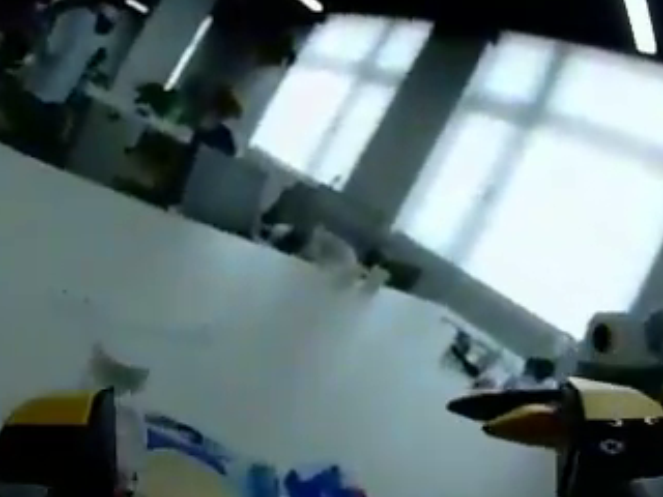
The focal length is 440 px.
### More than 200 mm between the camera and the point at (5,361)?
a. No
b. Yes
b.

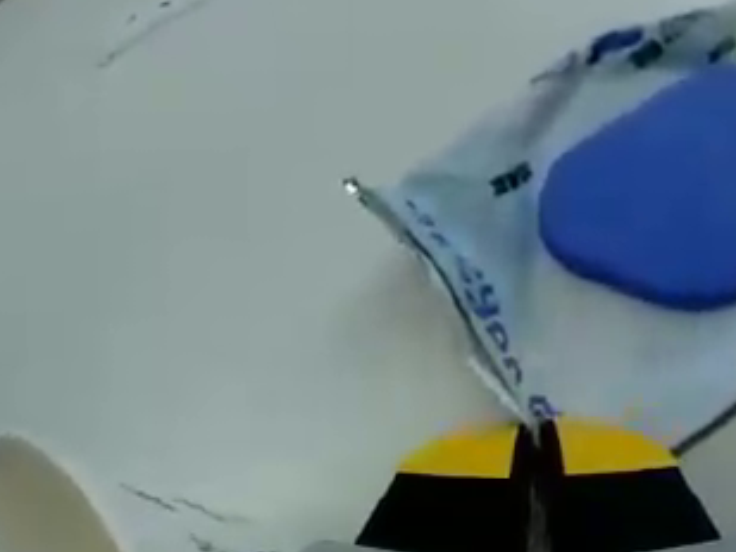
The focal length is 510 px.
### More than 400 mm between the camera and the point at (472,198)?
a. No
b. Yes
a.

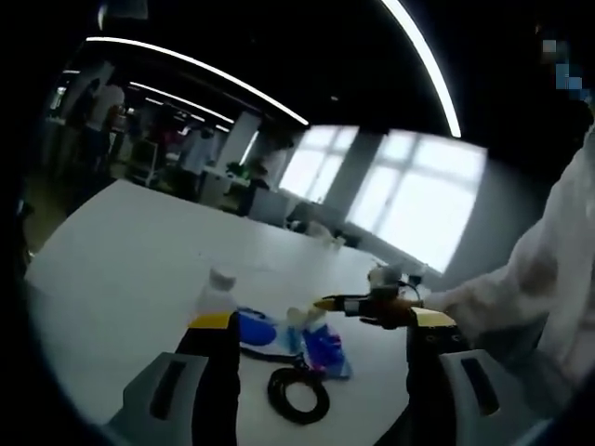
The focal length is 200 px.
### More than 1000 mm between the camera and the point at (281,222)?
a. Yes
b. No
a.

